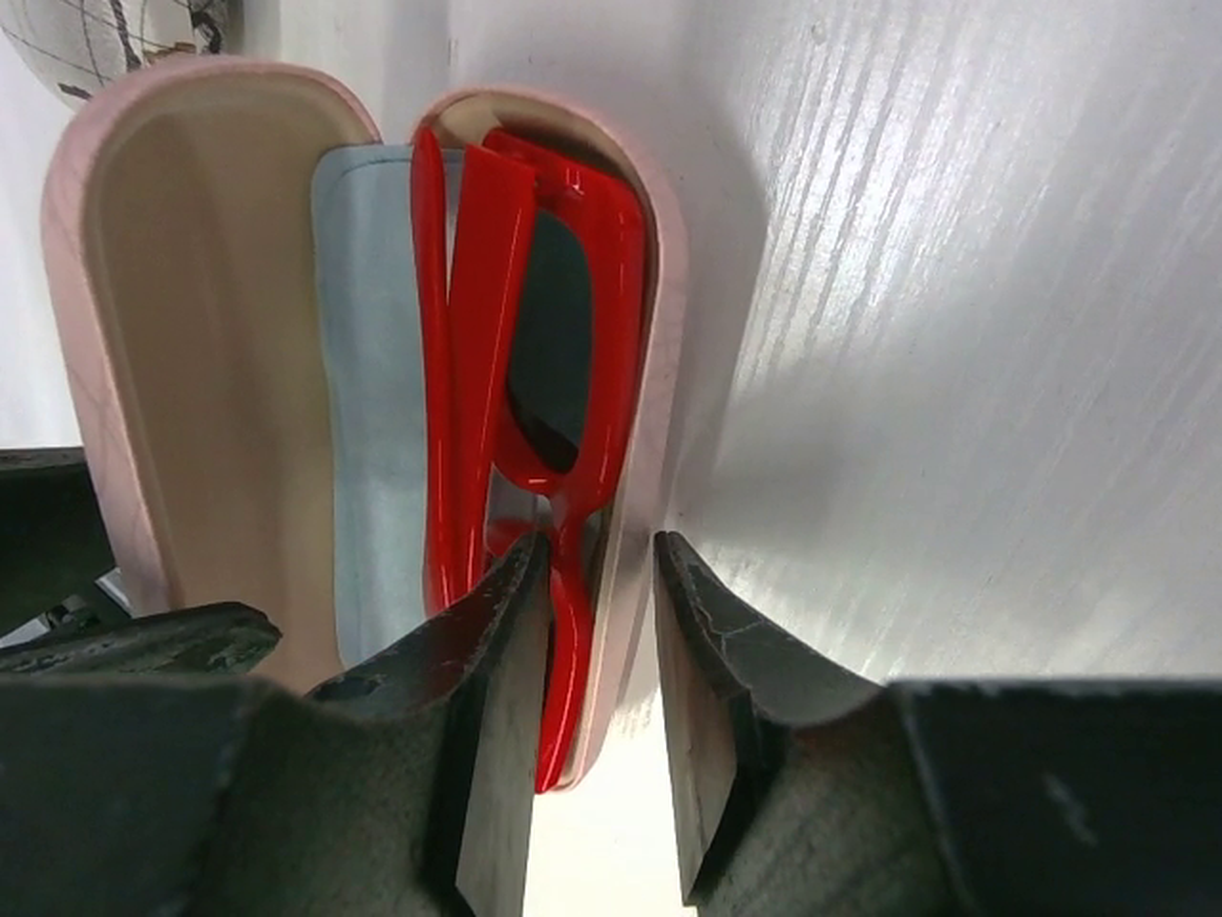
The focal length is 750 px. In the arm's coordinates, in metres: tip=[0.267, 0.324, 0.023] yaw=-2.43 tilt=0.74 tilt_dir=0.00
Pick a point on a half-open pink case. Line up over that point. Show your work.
Half-open pink case: pixel (176, 209)
Where the gripper would land: (601, 545)
Error right in the image ≈ -0.038 m
Error up in the image ≈ 0.067 m
Image right, in the arm's axes = (cos(yaw), sin(yaw)) = (cos(-2.43), sin(-2.43)) = (-0.757, -0.653)
Image up, in the arm's axes = (-sin(yaw), cos(yaw)) = (0.653, -0.757)
Move = error right × image right + error up × image up = -0.038 × (-0.757, -0.653) + 0.067 × (0.653, -0.757) = (0.073, -0.026) m
Target = tip + move = (0.267, 0.324) + (0.073, -0.026) = (0.340, 0.298) m
Length of the move = √(0.073² + (-0.026)²) = 0.077 m
Already lined up (within 0.02 m)? 0.077 ≥ 0.02, so no
